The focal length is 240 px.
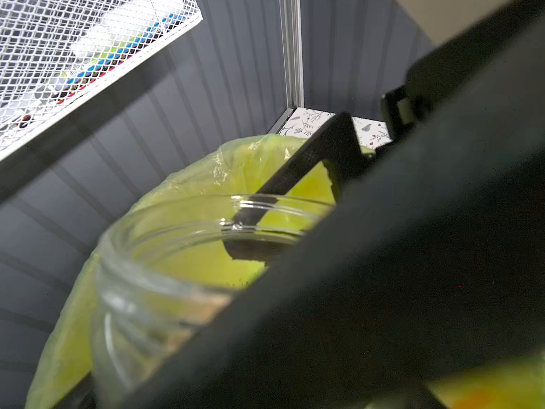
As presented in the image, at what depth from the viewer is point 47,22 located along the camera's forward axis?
0.208 metres

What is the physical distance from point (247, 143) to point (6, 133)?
0.592 feet

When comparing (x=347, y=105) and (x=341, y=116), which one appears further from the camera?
(x=347, y=105)

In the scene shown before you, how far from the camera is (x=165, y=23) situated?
0.237 m

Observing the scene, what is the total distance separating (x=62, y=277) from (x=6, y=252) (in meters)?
0.084

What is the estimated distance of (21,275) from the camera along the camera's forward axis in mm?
284

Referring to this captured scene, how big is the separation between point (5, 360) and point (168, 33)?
46.0cm

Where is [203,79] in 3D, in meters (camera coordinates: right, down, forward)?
(-0.134, -0.226, 0.445)

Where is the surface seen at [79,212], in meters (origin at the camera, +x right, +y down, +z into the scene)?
(-0.288, 0.011, 0.325)

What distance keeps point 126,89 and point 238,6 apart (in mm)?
289

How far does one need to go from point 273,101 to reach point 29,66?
0.558 metres

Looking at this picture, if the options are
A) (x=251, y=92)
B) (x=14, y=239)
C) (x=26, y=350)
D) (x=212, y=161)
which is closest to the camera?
(x=212, y=161)

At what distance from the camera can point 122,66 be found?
20.1cm

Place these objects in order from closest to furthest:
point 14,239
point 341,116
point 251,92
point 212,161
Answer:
1. point 341,116
2. point 212,161
3. point 14,239
4. point 251,92

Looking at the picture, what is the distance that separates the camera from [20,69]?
0.203 m

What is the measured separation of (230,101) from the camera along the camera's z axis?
1.739ft

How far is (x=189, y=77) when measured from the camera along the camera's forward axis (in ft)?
1.365

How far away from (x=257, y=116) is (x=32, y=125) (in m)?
0.529

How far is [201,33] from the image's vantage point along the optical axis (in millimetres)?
410

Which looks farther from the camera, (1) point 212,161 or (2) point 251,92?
(2) point 251,92

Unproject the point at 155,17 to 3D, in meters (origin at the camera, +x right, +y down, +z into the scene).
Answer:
(-0.124, -0.185, 0.238)

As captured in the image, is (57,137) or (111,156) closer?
(57,137)

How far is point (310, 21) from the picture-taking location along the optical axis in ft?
1.967
